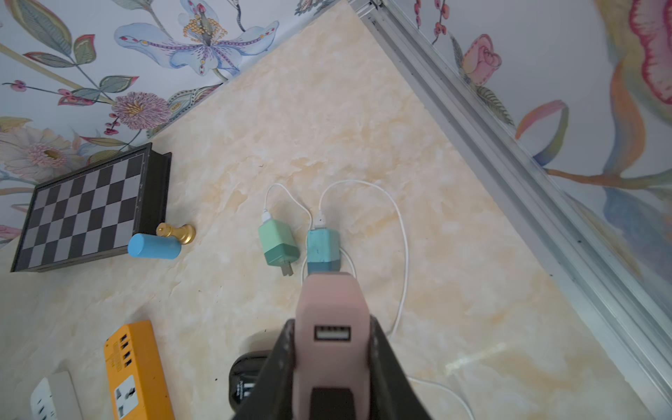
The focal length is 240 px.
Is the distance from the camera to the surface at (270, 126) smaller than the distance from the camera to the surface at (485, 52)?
nope
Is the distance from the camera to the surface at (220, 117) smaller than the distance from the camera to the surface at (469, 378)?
nope
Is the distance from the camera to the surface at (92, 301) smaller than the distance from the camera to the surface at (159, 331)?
nope
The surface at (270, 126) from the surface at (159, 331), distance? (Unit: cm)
32.4 centimeters
